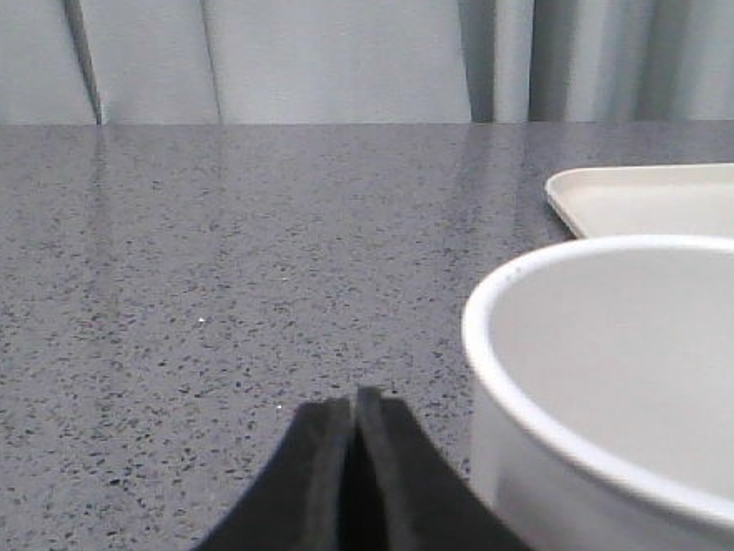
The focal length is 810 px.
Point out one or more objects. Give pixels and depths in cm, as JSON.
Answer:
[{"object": "mug", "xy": [683, 453], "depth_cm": 16.5}]

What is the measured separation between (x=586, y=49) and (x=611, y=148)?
98 millimetres

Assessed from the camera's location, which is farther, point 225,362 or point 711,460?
point 225,362

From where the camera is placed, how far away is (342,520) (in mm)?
96

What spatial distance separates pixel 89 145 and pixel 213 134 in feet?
0.275

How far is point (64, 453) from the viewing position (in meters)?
0.244

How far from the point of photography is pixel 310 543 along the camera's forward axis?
3.11 inches

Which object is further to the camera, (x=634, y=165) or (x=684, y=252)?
(x=634, y=165)

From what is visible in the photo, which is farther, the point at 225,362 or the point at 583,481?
the point at 225,362

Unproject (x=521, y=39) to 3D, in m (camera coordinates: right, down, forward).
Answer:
(0.110, -0.167, 0.580)

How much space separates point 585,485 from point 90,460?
0.176 meters

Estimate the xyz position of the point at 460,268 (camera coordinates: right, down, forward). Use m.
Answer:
(0.042, -0.003, 0.366)

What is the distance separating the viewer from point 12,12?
0.549 metres

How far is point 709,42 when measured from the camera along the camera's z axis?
60.6 cm

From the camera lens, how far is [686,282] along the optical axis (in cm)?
16.3

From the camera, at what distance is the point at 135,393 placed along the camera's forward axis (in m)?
0.273

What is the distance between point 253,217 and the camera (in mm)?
424

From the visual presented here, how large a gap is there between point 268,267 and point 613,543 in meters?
0.274
